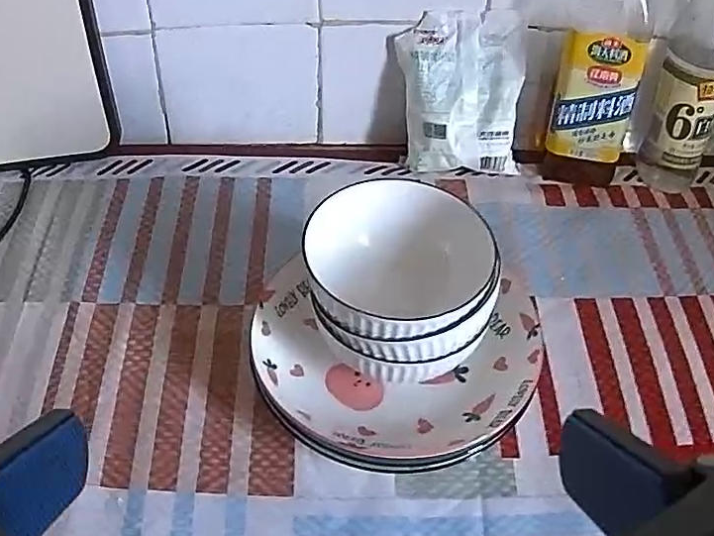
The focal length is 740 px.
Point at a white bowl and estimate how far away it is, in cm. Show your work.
Location: (397, 256)
Opposite edges: (305, 259), (498, 259)
Apparent size = 498 - 305 = 193 px
Real size ≈ 11.8 cm
Distance from the camera = focal length × real size / apparent size = 740 × 11.8 / 193 = 45.2 cm
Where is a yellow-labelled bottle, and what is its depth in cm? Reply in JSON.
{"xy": [606, 19], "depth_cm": 56.2}
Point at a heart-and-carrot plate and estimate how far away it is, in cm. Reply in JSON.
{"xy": [337, 408], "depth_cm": 47.4}
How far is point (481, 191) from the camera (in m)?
0.66
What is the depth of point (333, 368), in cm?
49.7
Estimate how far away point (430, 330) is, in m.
0.42
